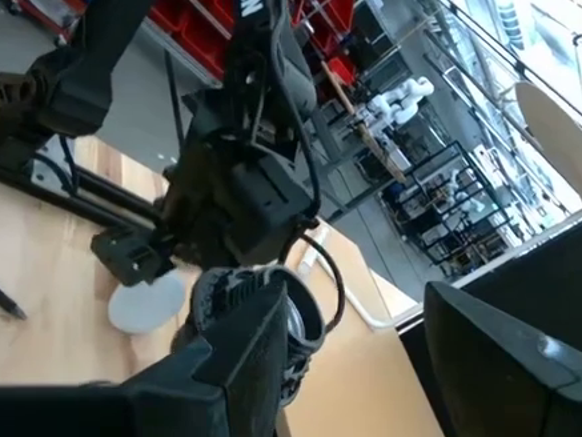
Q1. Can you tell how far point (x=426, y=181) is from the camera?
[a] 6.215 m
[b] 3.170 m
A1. [a]

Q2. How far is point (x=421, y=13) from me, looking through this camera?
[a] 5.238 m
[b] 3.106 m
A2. [a]

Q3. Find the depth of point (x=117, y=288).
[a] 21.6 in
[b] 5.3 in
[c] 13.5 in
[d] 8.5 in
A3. [a]

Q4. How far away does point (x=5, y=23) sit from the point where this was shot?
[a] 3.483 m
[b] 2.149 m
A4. [b]

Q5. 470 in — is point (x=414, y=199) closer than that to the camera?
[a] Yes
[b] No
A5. [a]

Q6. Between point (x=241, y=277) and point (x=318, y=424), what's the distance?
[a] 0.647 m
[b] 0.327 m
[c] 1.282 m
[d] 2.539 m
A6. [a]

